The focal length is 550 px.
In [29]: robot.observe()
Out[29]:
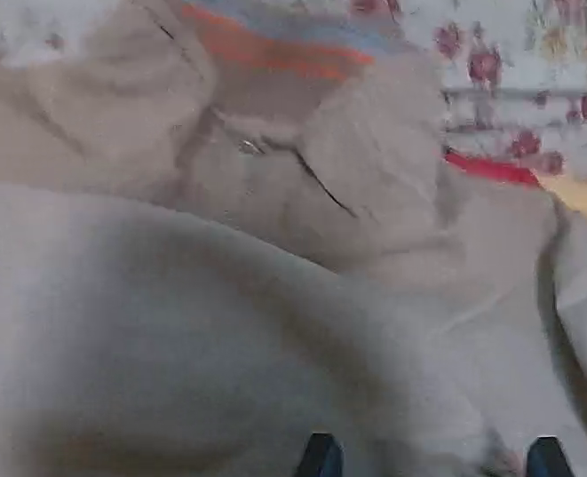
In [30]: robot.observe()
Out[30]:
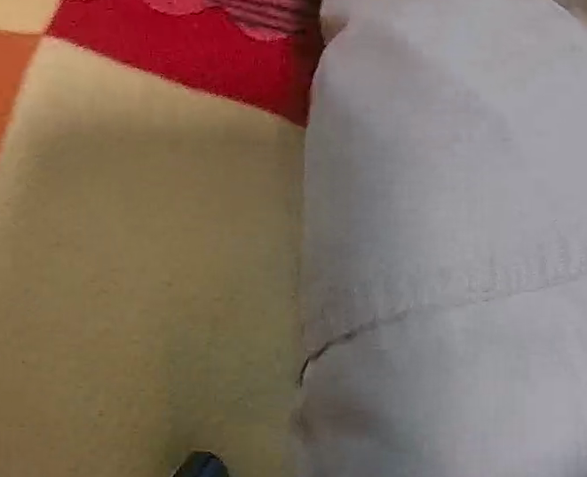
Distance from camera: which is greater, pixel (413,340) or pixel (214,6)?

Pixel (214,6)

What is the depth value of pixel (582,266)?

Roughly 10.9 centimeters

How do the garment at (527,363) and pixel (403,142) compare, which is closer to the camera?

The garment at (527,363)

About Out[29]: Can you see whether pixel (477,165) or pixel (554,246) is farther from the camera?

Pixel (477,165)

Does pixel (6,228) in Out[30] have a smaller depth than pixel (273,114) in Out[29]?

Yes

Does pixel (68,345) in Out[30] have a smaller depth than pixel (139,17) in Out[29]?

Yes

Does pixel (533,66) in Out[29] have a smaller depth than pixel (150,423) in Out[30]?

No

